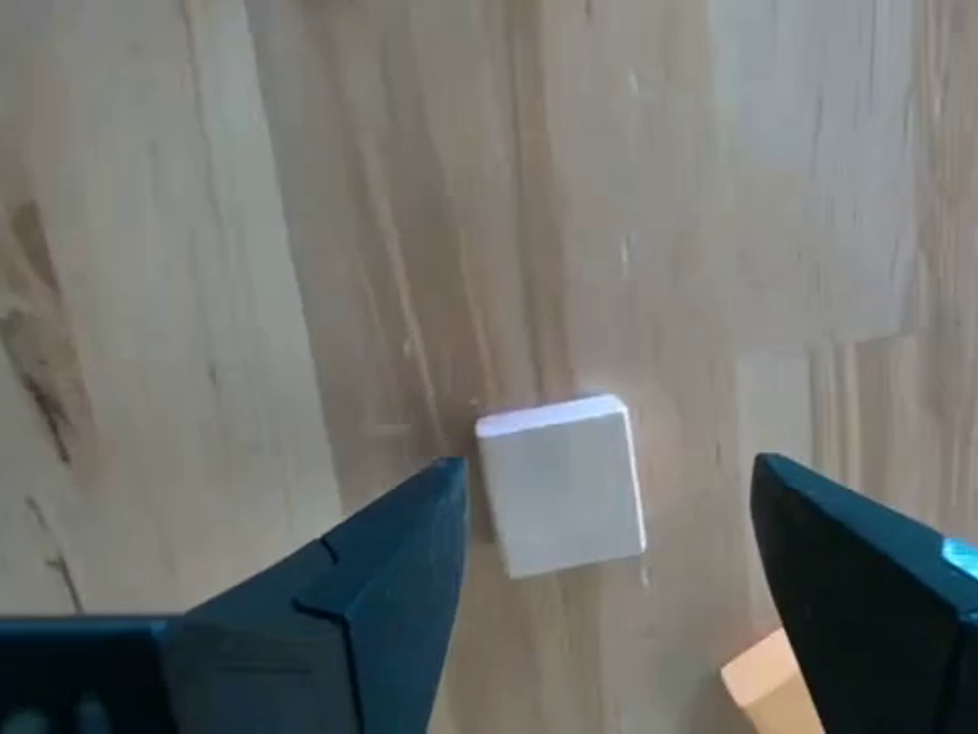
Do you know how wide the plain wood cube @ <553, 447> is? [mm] about 32 mm
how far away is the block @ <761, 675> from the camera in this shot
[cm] about 15.1 cm
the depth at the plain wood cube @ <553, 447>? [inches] about 5.6 in
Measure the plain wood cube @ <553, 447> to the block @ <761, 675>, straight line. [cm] about 7.2 cm
